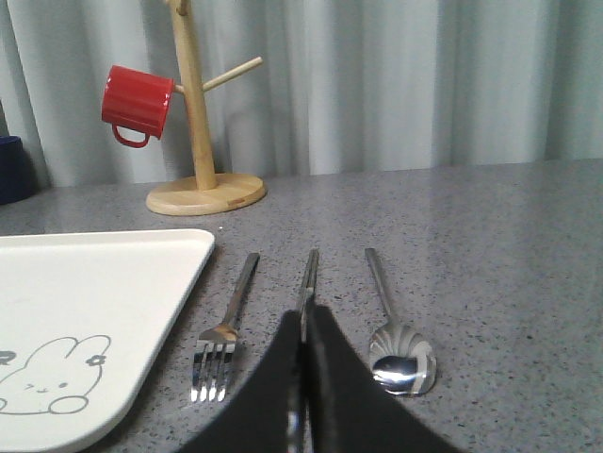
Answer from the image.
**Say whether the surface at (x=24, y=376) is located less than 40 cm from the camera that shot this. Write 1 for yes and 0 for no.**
1

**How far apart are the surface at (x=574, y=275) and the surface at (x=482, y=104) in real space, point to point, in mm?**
I get 355 mm.

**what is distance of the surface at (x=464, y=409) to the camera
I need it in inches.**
I'd estimate 9.2 in.

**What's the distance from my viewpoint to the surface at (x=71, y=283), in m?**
Close to 0.385 m.

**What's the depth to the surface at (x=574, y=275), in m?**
Estimated at 0.355 m.

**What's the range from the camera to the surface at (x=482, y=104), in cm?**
Roughly 64.5 cm from the viewpoint.

